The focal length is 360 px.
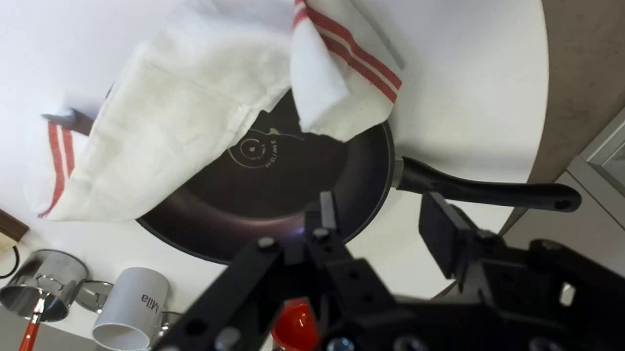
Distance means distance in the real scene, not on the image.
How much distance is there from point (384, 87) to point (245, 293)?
0.875 feet

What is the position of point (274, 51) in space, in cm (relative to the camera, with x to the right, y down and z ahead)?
(-3.3, -11.1, 31.9)

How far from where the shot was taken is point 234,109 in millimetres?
385

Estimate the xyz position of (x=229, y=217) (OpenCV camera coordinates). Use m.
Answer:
(-0.113, 0.057, 0.491)

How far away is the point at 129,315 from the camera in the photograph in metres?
0.515

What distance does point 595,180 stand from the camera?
1239 millimetres

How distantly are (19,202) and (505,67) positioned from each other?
62.2cm

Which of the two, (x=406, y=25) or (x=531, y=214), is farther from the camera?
(x=531, y=214)

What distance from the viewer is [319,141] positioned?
419mm

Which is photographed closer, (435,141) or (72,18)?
(72,18)

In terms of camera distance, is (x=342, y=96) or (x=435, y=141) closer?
(x=342, y=96)

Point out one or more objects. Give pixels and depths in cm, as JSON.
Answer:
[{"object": "frying pan", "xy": [292, 176], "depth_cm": 45.1}]

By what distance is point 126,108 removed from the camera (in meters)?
0.344

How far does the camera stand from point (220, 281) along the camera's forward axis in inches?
4.01

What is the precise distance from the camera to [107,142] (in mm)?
359

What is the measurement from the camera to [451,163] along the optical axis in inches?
17.45

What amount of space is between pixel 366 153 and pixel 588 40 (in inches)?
45.38

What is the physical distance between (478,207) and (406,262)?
14.5cm
